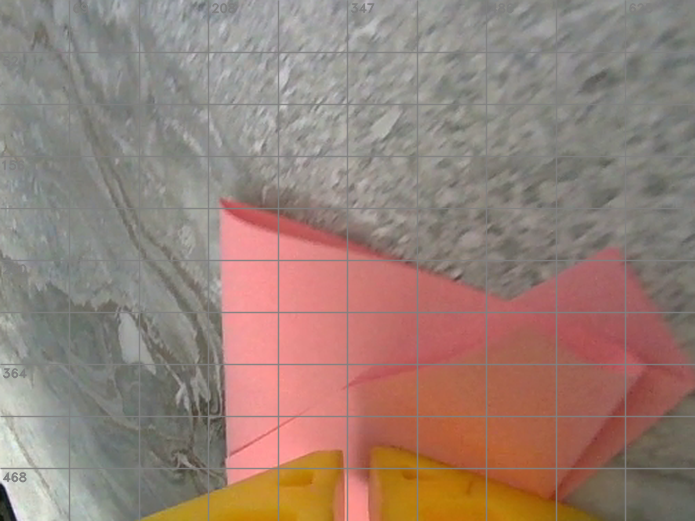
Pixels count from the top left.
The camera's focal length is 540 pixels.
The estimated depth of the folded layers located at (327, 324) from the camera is 92 mm.
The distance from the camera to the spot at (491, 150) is 66 mm.
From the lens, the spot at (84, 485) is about 234 mm away.
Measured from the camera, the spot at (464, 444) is 78 mm away.
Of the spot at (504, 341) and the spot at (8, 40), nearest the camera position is the spot at (504, 341).
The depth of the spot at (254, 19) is 91 mm.
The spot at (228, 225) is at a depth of 106 mm.
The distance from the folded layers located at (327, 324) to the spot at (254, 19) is 53 mm.
